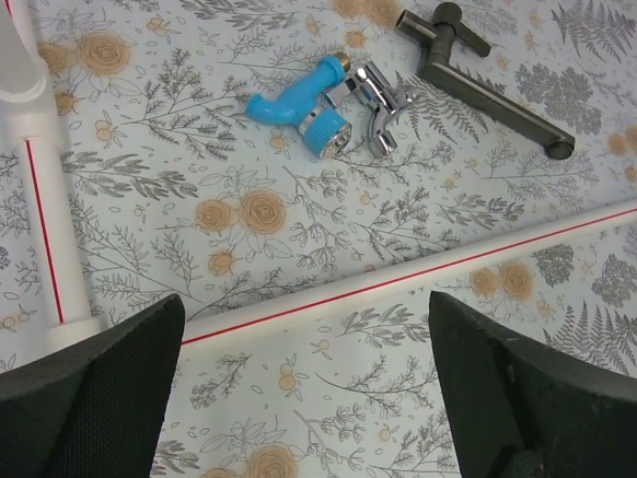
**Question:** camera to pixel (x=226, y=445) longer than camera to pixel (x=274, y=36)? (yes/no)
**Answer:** No

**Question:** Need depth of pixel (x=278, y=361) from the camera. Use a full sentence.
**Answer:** The range from the camera to pixel (x=278, y=361) is 33.3 cm.

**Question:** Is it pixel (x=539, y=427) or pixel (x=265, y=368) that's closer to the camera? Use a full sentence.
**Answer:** Out of pixel (x=539, y=427) and pixel (x=265, y=368), closest to the camera is pixel (x=539, y=427).

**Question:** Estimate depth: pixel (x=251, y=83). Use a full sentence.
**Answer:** The image puts pixel (x=251, y=83) at a depth of 38.2 cm.

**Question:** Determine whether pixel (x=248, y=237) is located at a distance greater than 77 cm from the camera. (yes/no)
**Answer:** No

